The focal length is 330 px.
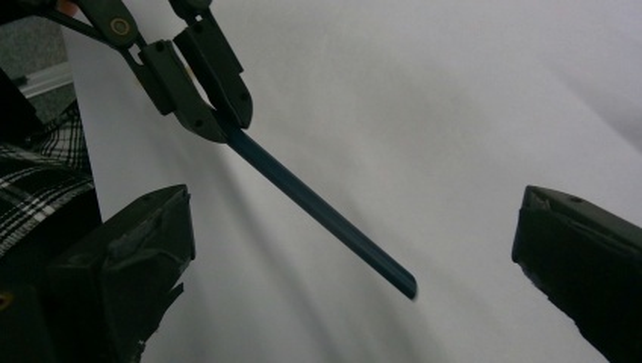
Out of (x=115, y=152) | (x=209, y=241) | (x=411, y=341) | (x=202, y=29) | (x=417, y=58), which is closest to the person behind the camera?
(x=202, y=29)

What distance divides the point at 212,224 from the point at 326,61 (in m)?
0.128

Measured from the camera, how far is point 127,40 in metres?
0.105

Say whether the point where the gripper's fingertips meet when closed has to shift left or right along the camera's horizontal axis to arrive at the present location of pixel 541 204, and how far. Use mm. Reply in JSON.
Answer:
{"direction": "right", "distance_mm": 44}

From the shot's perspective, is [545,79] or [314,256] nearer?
[314,256]

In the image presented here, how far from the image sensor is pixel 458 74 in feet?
0.692

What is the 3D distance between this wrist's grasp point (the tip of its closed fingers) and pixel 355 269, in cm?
6.4

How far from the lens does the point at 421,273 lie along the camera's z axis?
16.1 centimetres

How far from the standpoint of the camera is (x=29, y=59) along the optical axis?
47.56 inches

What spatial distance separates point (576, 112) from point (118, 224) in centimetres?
24.0

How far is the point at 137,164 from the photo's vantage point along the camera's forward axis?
191 millimetres

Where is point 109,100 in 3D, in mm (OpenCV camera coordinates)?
(-136, -52, 210)

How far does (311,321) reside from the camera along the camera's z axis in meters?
0.154

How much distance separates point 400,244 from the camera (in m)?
0.168

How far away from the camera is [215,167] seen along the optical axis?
189mm

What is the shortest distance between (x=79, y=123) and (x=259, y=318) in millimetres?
251

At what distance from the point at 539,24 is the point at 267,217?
227 mm

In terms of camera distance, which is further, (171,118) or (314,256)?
(171,118)

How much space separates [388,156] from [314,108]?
0.055 m

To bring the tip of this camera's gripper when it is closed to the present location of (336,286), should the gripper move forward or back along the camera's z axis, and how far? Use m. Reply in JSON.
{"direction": "forward", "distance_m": 0.048}

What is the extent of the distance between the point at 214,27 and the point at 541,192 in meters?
0.113

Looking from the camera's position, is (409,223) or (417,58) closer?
(409,223)

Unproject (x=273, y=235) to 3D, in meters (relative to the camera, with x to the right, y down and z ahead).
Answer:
(-0.025, 0.028, 0.172)

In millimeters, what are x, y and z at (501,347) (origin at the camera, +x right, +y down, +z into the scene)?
(82, 75, 147)

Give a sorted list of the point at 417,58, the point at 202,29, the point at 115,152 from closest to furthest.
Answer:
the point at 202,29
the point at 115,152
the point at 417,58

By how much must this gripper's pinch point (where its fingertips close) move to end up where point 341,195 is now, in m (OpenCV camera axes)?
(0.003, 0.001, 0.067)

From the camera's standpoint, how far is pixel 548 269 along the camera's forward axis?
0.256 feet
